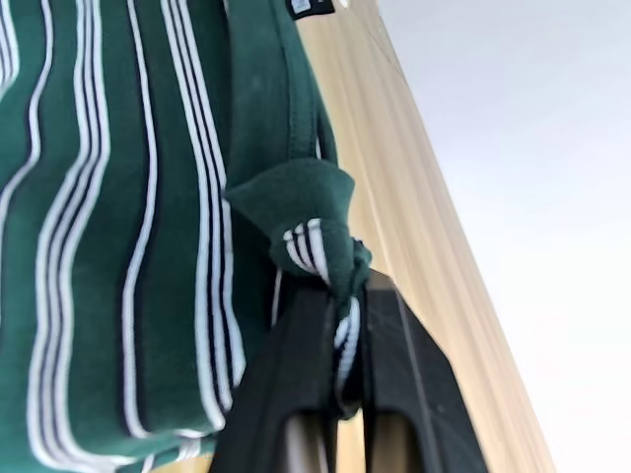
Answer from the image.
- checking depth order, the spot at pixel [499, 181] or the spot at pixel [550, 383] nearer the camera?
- the spot at pixel [550, 383]
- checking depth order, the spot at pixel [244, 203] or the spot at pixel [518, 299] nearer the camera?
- the spot at pixel [244, 203]
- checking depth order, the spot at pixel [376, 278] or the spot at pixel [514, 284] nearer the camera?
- the spot at pixel [376, 278]
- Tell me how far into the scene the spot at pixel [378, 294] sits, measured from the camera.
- roughly 0.067 metres
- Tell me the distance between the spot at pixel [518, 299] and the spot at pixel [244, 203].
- roughly 0.673 metres
